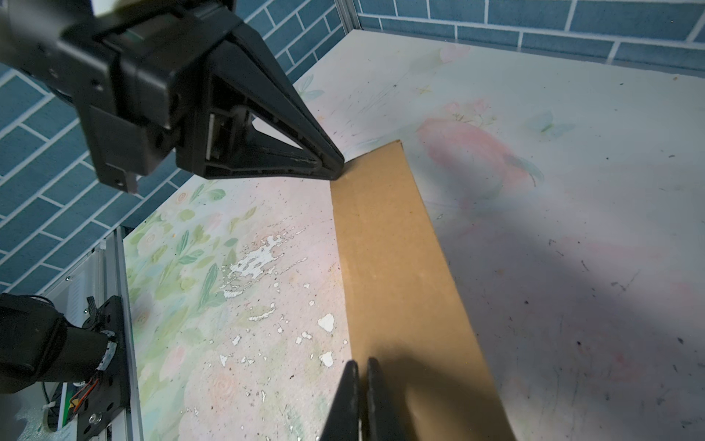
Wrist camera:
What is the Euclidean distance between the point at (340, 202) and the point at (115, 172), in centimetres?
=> approximately 10.4 centimetres
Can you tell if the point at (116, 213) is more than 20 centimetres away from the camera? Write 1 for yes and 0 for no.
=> 1
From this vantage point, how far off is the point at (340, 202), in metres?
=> approximately 0.148 metres
